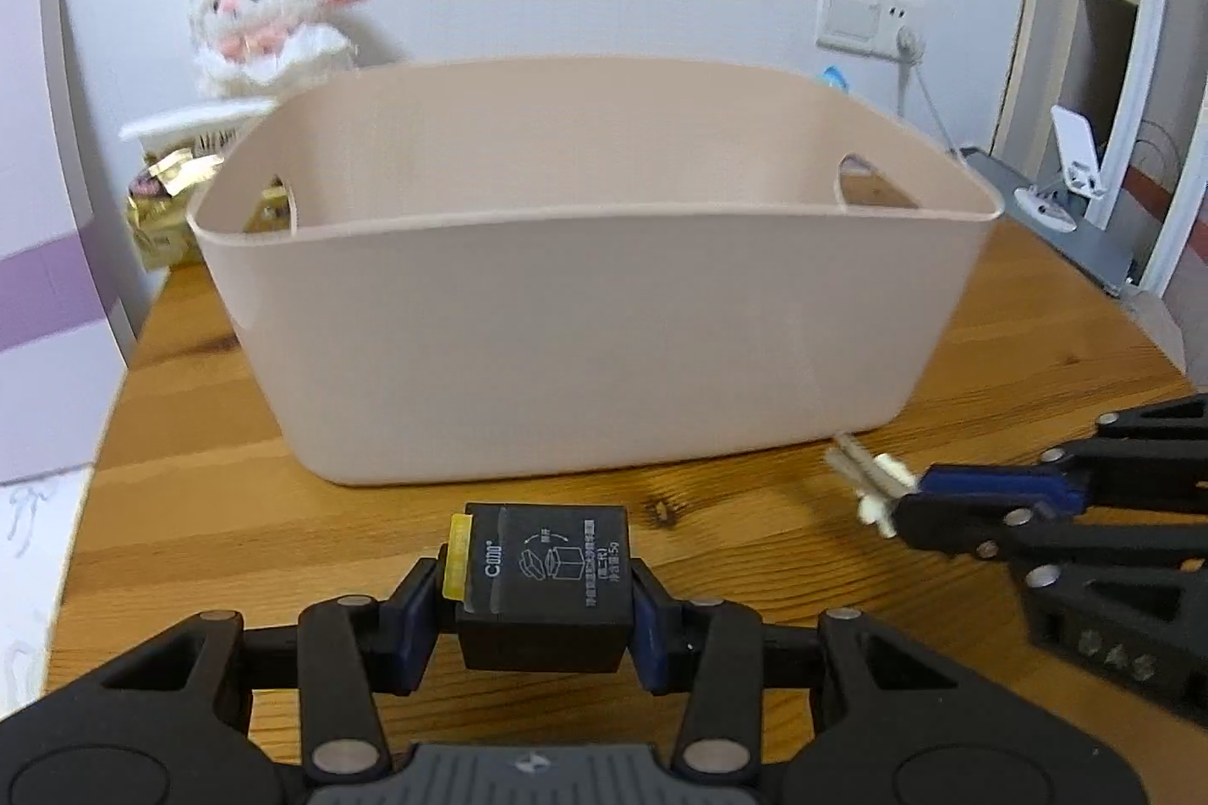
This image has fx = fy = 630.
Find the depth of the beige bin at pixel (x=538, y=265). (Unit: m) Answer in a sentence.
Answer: The camera is separated from the beige bin at pixel (x=538, y=265) by 0.166 m.
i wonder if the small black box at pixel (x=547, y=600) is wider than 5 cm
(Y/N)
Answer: N
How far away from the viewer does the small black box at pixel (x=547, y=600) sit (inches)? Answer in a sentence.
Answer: The distance from the camera to the small black box at pixel (x=547, y=600) is 5.1 in.
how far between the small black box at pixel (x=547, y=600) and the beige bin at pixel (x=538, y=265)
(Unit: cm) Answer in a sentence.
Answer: distance from the small black box at pixel (x=547, y=600) to the beige bin at pixel (x=538, y=265) is roughly 8.8 cm
